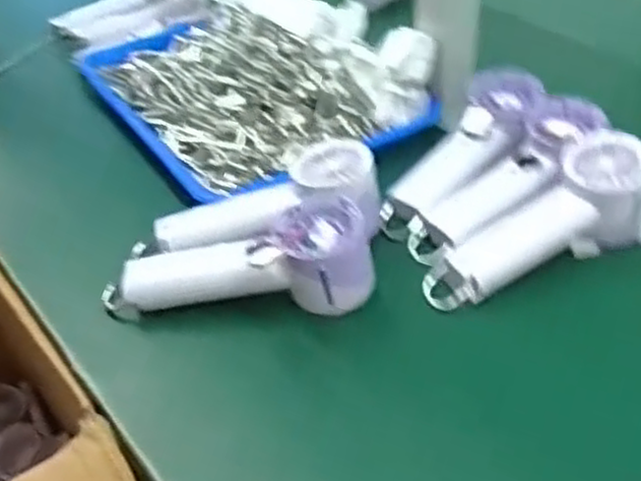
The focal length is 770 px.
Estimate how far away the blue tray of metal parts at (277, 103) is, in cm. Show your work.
Edge pixels: (79, 62), (434, 112)
Real span ~ 35.5 cm
Span in the image = sqrt((434 - 79)**2 + (112 - 62)**2) = 359 px
Depth = focal length * real span / span in the image = 770 * 35.5 / 359 = 76.1 cm
